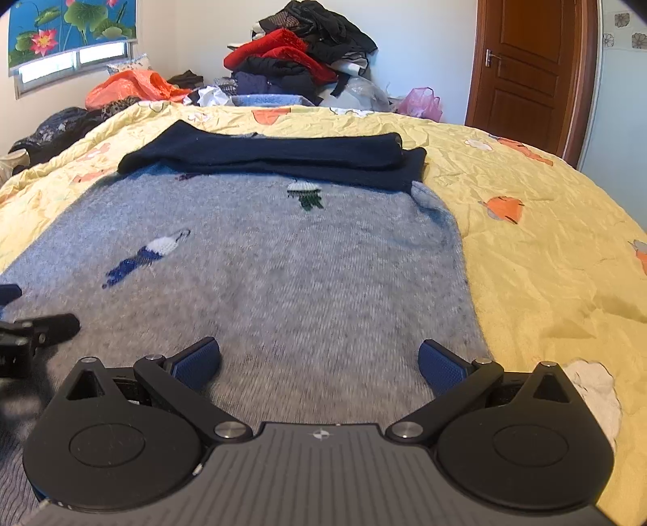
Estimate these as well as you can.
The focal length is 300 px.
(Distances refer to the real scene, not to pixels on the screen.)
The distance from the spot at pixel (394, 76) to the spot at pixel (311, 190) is 214.1 centimetres.
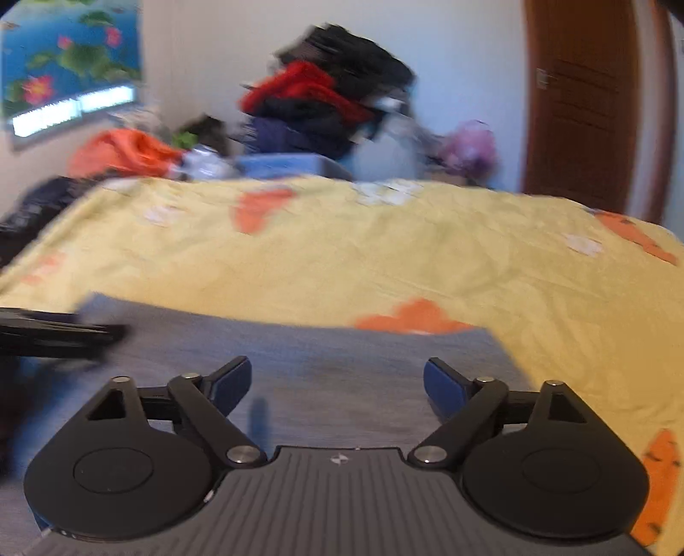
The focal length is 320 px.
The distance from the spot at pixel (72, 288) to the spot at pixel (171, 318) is 20.2 centimetres.
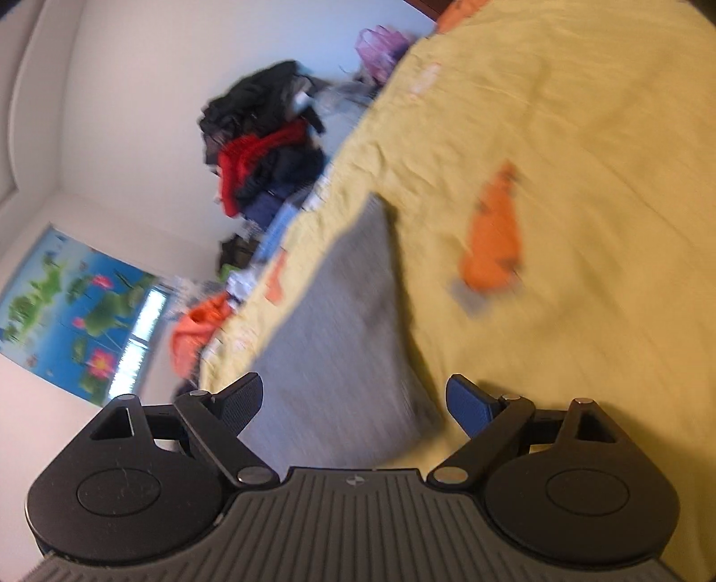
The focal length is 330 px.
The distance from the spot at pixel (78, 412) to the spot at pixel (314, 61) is 274.2 centimetres.
